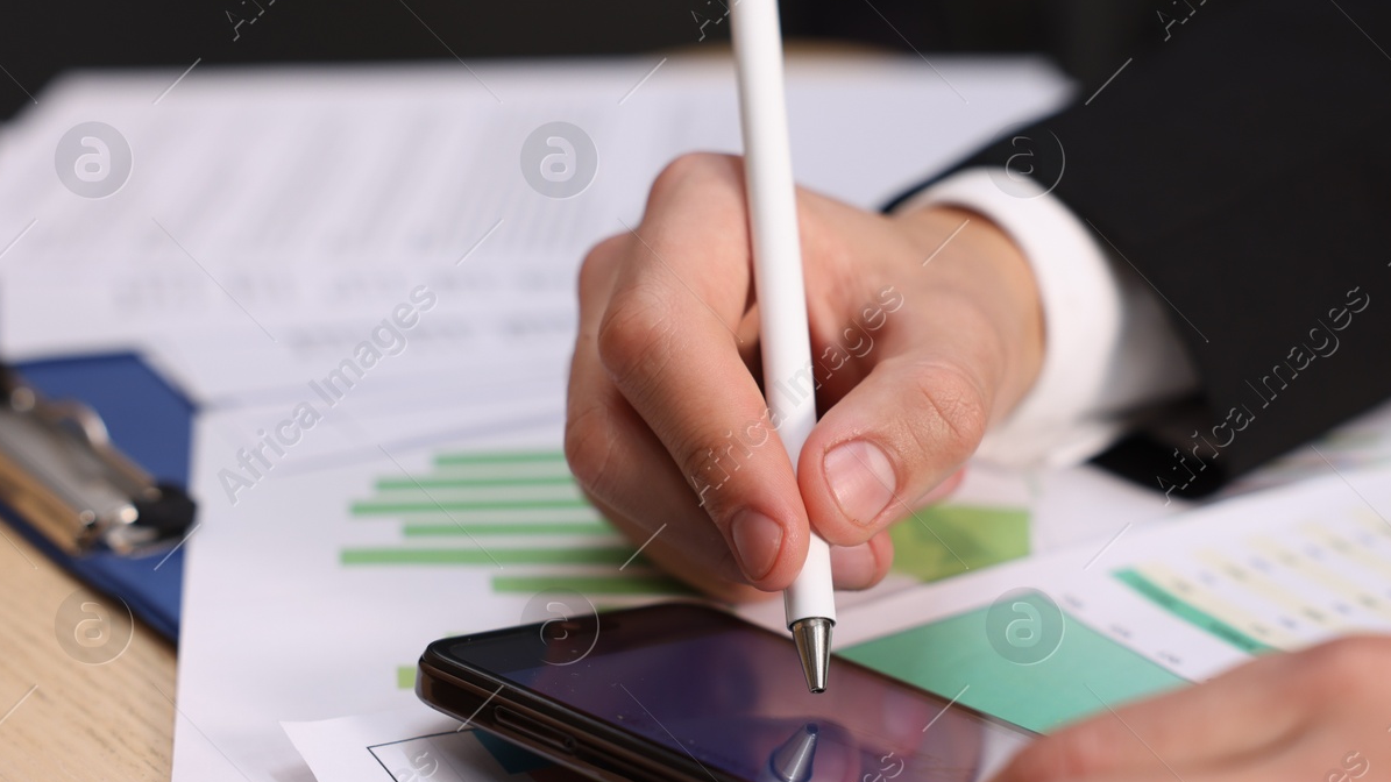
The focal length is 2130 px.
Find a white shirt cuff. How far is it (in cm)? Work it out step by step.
Pixel: (1077, 328)
Opposite edges: (998, 168), (1114, 440)
Apparent size = sqrt((1114 - 998)^2 + (440 - 168)^2) = 296 px
True size: about 6.4 cm
Depth = focal length * true size / apparent size = 2130 * 6.4 / 296 = 46.1 cm
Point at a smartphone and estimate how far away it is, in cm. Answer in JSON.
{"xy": [726, 731], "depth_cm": 34.0}
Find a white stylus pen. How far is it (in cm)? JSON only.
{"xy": [779, 267], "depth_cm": 38.8}
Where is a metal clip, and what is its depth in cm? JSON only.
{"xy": [32, 452], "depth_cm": 44.6}
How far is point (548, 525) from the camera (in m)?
0.44
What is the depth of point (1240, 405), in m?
0.46
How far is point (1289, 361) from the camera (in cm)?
47.1
